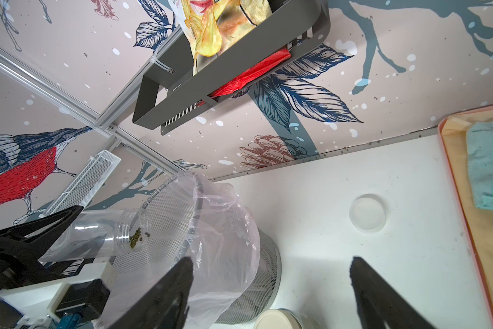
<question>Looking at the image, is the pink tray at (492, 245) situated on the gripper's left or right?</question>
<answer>right</answer>
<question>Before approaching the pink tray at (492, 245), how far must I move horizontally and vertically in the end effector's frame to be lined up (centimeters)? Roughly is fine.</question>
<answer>right: 31 centimetres, then down: 13 centimetres</answer>
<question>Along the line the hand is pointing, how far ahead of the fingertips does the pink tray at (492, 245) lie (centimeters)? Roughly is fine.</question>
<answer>13 centimetres</answer>
